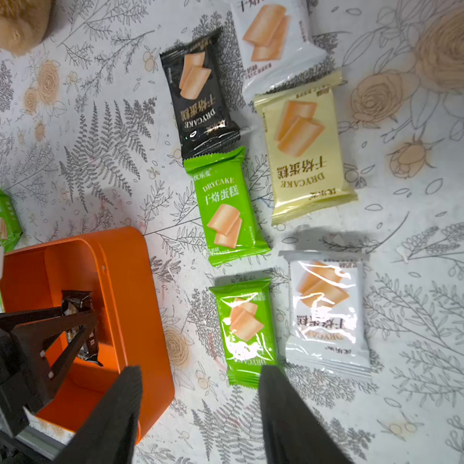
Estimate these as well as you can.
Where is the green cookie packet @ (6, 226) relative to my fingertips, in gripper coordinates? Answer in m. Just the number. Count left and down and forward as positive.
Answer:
[0.278, 0.070, 0.269]
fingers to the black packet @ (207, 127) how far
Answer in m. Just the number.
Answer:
0.158
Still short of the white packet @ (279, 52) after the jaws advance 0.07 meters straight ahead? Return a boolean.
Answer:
true
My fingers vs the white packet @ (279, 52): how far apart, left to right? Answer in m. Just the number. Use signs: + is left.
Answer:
-0.049
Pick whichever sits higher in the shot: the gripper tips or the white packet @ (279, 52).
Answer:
the white packet @ (279, 52)
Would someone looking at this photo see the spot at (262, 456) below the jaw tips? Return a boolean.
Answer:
true
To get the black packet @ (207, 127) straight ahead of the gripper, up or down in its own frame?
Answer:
up
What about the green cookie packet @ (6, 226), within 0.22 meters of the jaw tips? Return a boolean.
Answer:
false
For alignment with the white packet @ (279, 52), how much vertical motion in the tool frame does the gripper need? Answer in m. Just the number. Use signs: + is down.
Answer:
-0.109
